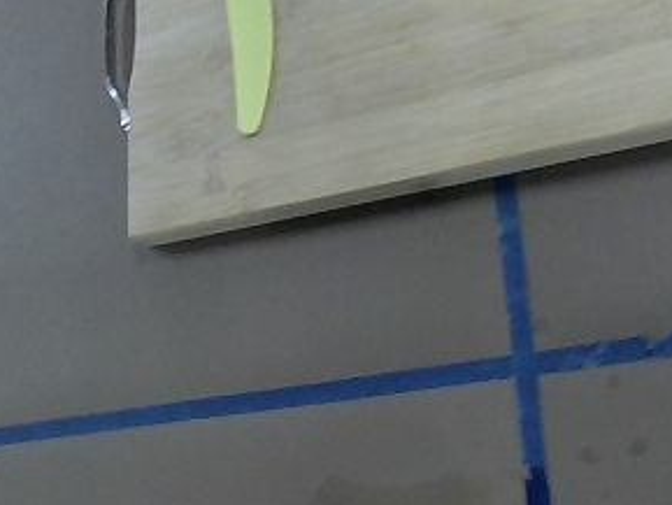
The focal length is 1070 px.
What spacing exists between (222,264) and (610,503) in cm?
21.5

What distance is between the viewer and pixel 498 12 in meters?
0.474

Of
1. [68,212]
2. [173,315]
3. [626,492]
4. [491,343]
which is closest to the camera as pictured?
[626,492]

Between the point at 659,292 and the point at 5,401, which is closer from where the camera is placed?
the point at 659,292

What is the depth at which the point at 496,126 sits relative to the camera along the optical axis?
0.462 meters

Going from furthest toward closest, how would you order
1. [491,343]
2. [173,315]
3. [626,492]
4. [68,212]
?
[68,212], [173,315], [491,343], [626,492]

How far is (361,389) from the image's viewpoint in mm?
476

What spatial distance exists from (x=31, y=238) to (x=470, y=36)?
26.2cm

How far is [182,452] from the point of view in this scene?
1.666 feet

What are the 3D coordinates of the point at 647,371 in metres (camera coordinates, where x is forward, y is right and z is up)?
(0.427, 0.122, -0.047)

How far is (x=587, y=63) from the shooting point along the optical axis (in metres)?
0.451

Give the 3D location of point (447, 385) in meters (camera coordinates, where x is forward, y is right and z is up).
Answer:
(0.460, 0.048, -0.057)

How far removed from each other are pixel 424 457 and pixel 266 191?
0.143 metres

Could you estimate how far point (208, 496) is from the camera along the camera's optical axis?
0.496 metres

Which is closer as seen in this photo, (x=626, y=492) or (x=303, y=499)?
(x=626, y=492)

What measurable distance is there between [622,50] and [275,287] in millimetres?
184

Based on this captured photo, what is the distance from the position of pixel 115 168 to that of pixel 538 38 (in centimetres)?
23.1

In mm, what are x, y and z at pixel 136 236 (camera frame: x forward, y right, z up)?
(531, -99, 8)

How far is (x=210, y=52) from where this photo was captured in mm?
536

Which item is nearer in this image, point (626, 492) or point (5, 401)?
point (626, 492)

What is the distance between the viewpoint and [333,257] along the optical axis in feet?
1.637

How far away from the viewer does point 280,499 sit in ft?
1.575

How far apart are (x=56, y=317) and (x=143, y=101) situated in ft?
0.400
